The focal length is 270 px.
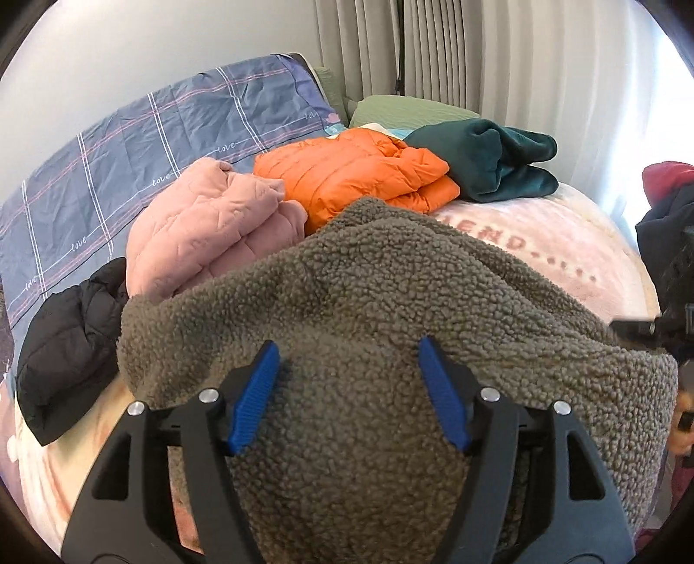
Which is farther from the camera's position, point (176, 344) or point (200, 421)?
point (176, 344)

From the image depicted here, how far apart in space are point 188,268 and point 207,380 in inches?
5.60

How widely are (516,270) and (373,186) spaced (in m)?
0.196

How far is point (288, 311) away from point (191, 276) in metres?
0.145

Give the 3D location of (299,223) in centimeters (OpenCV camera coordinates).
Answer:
(-5.3, -6.0, 29.5)

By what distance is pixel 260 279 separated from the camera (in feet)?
0.503

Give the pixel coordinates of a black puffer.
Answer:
[69, 342]

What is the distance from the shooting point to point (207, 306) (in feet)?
0.464

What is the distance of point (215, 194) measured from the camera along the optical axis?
263 millimetres

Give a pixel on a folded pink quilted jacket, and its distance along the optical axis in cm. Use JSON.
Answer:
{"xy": [203, 233], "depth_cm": 23.0}

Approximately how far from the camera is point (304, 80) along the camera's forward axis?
3.014 ft

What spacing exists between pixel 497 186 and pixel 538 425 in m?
0.389

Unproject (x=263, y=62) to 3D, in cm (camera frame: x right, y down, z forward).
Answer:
(-35.0, -91.2, 82.6)

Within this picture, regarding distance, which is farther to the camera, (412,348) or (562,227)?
(562,227)

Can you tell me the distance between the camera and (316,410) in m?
0.105

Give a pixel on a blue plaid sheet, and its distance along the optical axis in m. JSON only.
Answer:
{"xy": [152, 130], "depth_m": 0.643}

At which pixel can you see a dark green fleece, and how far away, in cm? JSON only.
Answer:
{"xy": [490, 161], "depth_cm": 33.5}

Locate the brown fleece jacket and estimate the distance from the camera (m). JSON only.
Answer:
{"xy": [391, 312], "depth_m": 0.137}

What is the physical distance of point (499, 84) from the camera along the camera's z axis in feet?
2.279

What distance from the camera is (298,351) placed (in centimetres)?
13.1

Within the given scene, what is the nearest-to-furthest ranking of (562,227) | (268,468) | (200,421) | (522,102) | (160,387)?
(200,421), (268,468), (160,387), (562,227), (522,102)

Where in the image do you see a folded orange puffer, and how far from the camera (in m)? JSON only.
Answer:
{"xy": [360, 174], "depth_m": 0.302}

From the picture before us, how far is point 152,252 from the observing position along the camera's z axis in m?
0.218
